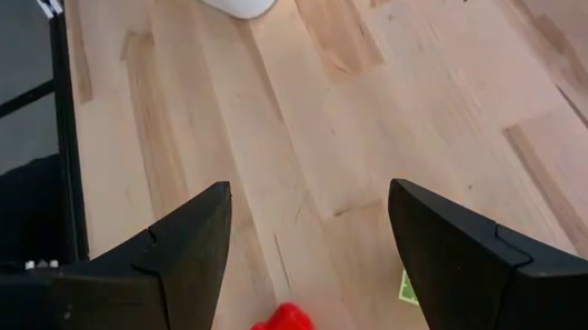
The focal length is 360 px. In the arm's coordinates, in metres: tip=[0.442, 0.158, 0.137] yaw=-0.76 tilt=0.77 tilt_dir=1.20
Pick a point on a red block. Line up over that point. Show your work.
Red block: pixel (280, 323)
Spot straight below the gripper: (375, 236)
Error right in the picture: about -0.054 m
Error up in the picture: about -0.050 m
Picture right, in the arm's axes = (cos(yaw), sin(yaw)) = (cos(-0.76), sin(-0.76)) = (0.725, -0.689)
Picture up, in the arm's axes = (-sin(yaw), cos(yaw)) = (0.689, 0.725)
Move = error right * picture right + error up * picture up = -0.054 * (0.725, -0.689) + (-0.050) * (0.689, 0.725) = (-0.074, 0.001) m
New position = tip + move = (0.442, 0.158) + (-0.074, 0.001) = (0.368, 0.159) m
Length of the move = sqrt((-0.074)^2 + 0.001^2) = 0.074 m
Lined up to begin with (within 0.02 m)? 0.074 >= 0.02, so no
